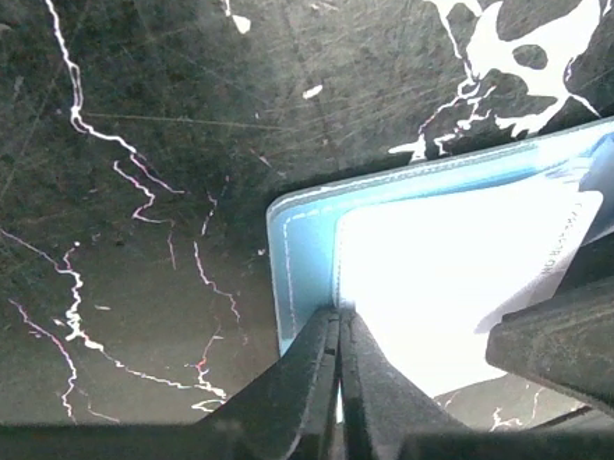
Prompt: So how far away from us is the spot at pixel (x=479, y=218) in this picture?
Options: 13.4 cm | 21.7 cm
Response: 13.4 cm

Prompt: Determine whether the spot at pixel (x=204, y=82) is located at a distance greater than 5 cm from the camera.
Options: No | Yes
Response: Yes

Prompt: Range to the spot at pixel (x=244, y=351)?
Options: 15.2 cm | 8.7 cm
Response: 15.2 cm

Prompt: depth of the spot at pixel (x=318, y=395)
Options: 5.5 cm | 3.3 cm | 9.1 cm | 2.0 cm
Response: 9.1 cm

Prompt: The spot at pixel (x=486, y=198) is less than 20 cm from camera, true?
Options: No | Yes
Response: Yes

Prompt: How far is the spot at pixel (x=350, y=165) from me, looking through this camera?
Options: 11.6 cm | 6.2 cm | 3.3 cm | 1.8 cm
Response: 11.6 cm

